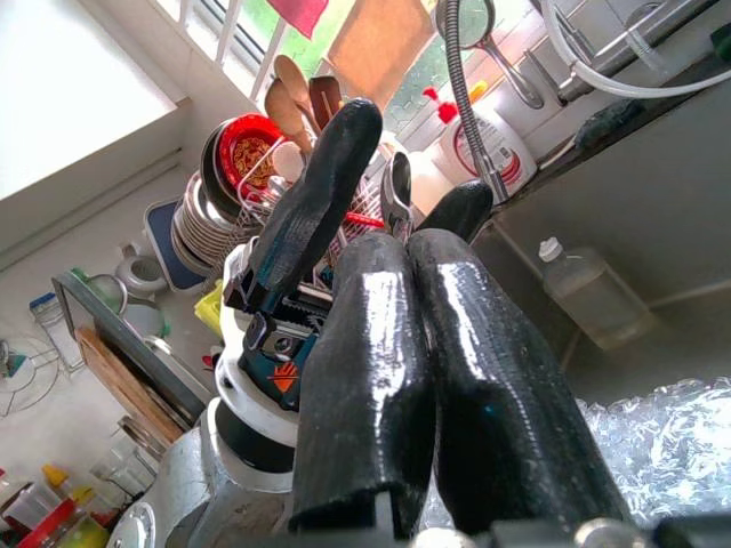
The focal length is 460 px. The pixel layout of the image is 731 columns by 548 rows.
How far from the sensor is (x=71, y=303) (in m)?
0.610

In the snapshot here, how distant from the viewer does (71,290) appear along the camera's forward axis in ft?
1.859

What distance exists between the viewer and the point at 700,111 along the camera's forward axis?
415mm

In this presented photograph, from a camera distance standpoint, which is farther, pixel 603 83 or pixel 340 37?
pixel 340 37

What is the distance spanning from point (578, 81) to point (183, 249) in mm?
944

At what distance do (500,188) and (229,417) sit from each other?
0.356 metres

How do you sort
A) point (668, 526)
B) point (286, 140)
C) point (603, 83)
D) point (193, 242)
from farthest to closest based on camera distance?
point (193, 242) → point (286, 140) → point (603, 83) → point (668, 526)

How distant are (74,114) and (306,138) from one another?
0.629 meters

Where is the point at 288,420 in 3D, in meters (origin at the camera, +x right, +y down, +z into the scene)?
(-0.028, 0.058, 0.170)

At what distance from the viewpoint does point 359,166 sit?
6.14 inches

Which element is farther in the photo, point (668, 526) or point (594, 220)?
point (594, 220)

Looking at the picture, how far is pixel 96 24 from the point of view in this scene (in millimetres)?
1069

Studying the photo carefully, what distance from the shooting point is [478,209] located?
0.593 feet

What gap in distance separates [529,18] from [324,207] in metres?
0.552

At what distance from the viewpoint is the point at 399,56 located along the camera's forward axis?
66.0cm

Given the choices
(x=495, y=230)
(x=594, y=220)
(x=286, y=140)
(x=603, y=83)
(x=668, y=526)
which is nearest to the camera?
(x=668, y=526)

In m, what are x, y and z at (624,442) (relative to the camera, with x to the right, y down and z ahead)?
(0.070, 0.047, 0.121)

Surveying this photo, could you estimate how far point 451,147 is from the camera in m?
0.626

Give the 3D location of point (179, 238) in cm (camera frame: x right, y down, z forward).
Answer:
(-44.8, -6.9, 111.3)

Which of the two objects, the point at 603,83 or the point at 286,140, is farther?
the point at 286,140

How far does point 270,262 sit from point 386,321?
0.102 m

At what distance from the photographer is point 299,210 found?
0.516ft

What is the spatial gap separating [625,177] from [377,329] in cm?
52.5
